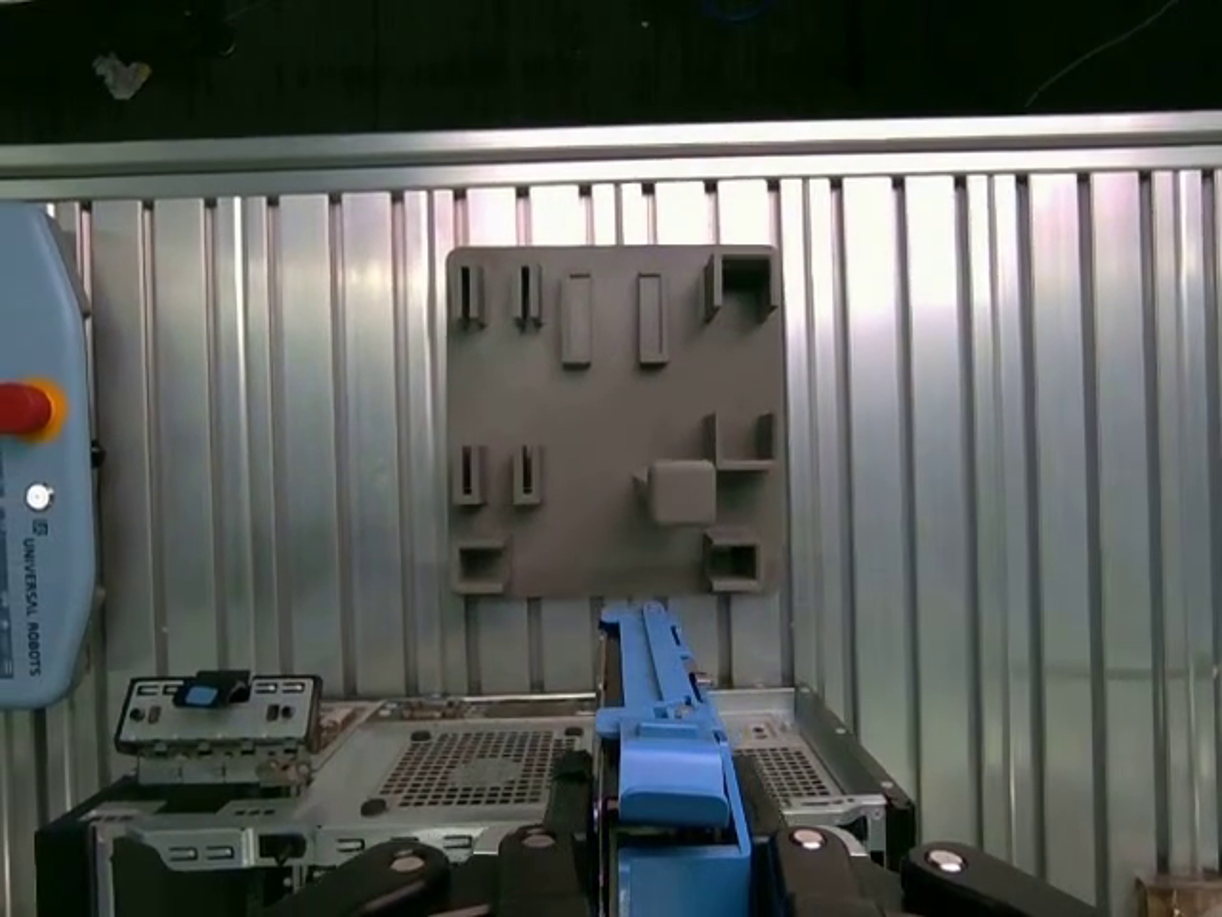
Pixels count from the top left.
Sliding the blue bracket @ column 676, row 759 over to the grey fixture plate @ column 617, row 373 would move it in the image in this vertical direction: up.
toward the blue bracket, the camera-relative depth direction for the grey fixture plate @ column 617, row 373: closer
